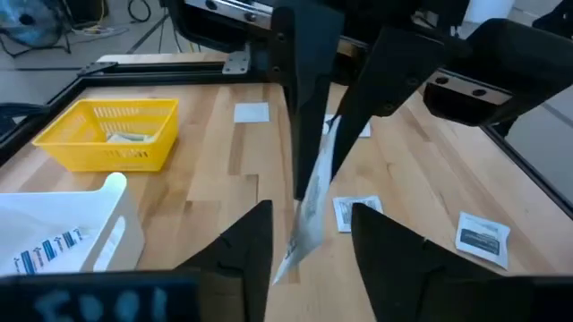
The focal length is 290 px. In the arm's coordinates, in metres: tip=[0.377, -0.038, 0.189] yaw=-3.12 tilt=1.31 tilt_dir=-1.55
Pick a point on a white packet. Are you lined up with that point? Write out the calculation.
White packet: pixel (482, 235)
Spot straight below the gripper: (315, 214)
Offset right in the picture ≈ 0.200 m
Offset up in the picture ≈ 0.131 m (measured in the arm's xy plane; from this camera angle, the point appears below the landing spot)
Picture right, in the arm's axes = (cos(yaw), sin(yaw)) = (cos(-3.12), sin(-3.12)) = (-1.000, -0.022)
Picture up, in the arm's axes = (-sin(yaw), cos(yaw)) = (0.022, -1.000)
Move = offset right * picture right + offset up * picture up = 0.200 * (-1.000, -0.022) + 0.131 * (0.022, -1.000) = (-0.197, -0.135) m
New position = tip + move = (0.377, -0.038) + (-0.197, -0.135) = (0.180, -0.173) m
Length of the move = sqrt((-0.197)^2 + (-0.135)^2) = 0.239 m
Lined up (within 0.02 m)? 0.239 >= 0.02, so no
